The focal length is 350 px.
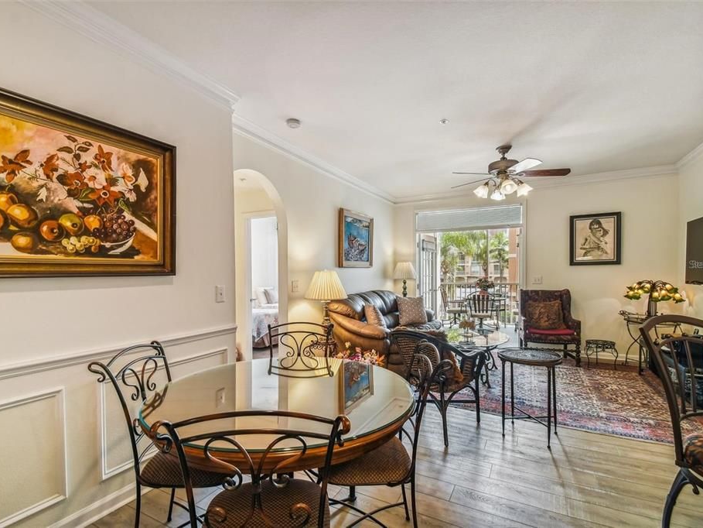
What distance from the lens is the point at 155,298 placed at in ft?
7.02

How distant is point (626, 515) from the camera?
1.92 metres

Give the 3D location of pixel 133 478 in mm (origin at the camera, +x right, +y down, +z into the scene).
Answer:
(-1299, 1275, 2024)

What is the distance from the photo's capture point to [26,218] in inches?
61.1

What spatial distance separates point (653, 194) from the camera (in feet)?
16.3

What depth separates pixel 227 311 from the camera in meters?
2.69

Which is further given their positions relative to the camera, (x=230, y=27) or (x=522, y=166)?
(x=522, y=166)

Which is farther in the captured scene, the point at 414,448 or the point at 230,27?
the point at 230,27

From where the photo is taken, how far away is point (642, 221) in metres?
5.02

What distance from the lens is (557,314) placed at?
510 cm

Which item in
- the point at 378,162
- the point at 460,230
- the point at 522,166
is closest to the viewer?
the point at 522,166

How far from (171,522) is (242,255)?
12.0 ft

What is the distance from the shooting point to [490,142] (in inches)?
146

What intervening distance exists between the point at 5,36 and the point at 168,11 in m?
0.72

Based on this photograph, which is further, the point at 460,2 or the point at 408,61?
the point at 408,61

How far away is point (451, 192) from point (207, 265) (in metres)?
4.69

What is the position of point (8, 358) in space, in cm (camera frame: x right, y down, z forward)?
(-154, 42, 151)

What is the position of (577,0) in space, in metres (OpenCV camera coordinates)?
(1.11, -1.30, 1.77)

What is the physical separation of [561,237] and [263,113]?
15.7 ft

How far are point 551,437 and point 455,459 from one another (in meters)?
0.90

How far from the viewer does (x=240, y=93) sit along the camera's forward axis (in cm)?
262

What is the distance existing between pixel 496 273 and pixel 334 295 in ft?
13.1

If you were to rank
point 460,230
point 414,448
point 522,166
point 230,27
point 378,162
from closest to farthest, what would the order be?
1. point 414,448
2. point 230,27
3. point 522,166
4. point 378,162
5. point 460,230
